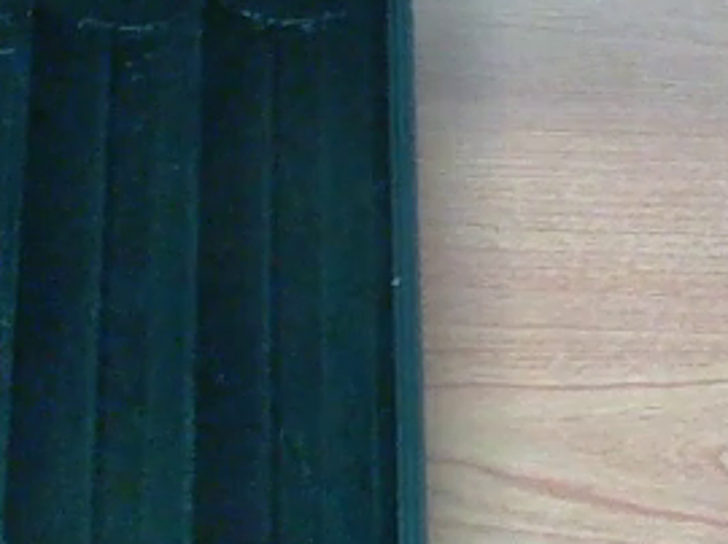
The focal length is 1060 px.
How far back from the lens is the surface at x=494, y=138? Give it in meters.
0.284 m
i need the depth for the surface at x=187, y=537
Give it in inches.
10.1 in
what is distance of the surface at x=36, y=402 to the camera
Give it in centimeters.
26.8 cm
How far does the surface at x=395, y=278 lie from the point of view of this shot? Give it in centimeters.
24.7 cm
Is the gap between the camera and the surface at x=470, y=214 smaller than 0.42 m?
yep
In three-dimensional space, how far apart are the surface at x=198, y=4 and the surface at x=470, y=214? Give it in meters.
0.089 m
